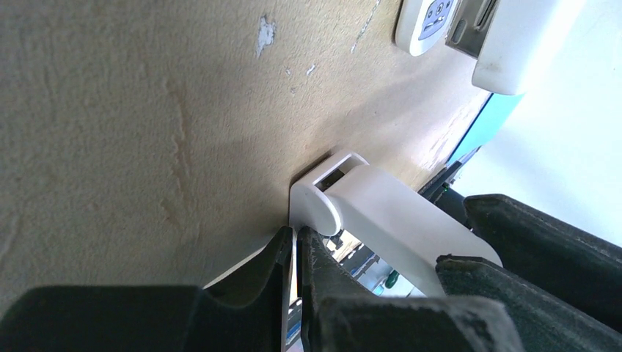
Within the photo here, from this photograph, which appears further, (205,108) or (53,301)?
(205,108)

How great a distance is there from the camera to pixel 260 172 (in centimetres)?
10.6

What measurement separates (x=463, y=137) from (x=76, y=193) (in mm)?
462

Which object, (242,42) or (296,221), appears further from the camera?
(296,221)

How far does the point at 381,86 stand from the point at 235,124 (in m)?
0.079

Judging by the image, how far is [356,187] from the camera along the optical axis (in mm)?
119

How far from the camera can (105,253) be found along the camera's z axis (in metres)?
0.075

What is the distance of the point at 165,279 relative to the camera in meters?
0.101

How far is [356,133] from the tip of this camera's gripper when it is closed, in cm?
5.4

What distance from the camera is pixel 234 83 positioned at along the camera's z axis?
7.4cm

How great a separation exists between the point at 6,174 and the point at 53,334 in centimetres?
3.5

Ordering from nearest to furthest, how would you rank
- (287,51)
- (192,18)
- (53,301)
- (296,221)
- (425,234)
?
(53,301), (192,18), (287,51), (425,234), (296,221)

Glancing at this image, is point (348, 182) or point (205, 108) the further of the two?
point (348, 182)

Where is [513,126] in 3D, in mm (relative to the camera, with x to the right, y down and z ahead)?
(412, -110, 652)

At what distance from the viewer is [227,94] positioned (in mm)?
74

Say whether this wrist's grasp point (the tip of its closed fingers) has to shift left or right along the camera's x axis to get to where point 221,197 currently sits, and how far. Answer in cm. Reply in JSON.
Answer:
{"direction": "left", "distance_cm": 2.1}

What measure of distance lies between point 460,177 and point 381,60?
0.711 m

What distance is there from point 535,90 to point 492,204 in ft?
2.171

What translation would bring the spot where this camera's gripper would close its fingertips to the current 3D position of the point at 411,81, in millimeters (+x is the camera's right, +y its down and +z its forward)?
(57, -75, 13)

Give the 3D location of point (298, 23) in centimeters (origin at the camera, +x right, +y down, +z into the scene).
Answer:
(-0.4, -3.9, 7.8)

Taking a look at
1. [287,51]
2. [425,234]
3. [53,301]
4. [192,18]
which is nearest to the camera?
[53,301]

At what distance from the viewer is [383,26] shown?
108mm

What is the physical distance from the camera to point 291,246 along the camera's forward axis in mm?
121

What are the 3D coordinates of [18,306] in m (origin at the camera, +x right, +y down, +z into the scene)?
(-0.030, 0.013, 0.032)

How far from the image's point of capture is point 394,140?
0.663 feet

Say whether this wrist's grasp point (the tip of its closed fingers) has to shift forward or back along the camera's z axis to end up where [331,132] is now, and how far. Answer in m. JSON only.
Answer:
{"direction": "back", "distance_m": 0.021}

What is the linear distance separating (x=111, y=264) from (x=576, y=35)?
744 millimetres
